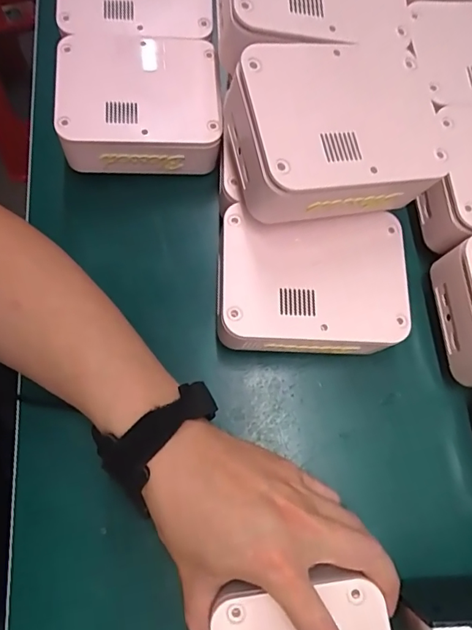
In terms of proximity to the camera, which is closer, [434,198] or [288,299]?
[288,299]

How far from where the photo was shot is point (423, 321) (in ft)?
1.214

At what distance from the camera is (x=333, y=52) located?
0.990 feet

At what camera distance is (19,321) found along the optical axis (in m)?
0.285

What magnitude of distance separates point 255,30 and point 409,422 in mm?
286

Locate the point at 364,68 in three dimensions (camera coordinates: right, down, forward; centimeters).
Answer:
(8.2, -15.9, 31.1)

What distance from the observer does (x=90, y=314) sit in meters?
0.298

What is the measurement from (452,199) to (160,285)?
22.8cm

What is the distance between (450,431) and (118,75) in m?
0.372

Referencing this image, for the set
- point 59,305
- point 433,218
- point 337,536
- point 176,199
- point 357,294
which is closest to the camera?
point 337,536

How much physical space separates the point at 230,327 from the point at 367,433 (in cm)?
13.0

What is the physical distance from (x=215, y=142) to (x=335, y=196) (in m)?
0.123

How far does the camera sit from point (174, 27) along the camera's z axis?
15.02 inches

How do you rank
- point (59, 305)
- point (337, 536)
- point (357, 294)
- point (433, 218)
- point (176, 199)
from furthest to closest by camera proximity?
point (176, 199), point (433, 218), point (357, 294), point (59, 305), point (337, 536)

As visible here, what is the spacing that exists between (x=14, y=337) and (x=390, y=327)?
24.3cm

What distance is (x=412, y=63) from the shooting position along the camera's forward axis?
1.046ft

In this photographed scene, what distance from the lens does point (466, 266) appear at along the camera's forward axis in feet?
1.043

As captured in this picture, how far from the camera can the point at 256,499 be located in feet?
0.848

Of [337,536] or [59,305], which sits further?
[59,305]

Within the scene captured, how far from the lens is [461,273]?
12.76 inches

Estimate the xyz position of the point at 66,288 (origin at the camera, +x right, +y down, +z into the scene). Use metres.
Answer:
(-0.111, -0.017, 0.302)

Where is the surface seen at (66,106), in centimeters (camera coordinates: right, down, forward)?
(-12.9, -15.7, 35.1)
